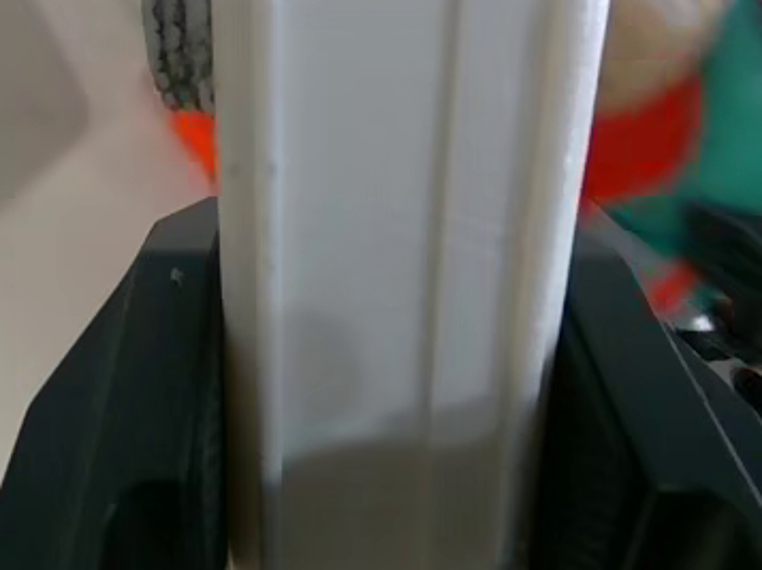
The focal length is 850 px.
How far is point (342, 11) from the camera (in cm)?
6.3
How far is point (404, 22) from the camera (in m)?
0.063
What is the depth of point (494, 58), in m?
0.063
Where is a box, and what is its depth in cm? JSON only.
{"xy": [408, 186], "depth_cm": 6.3}
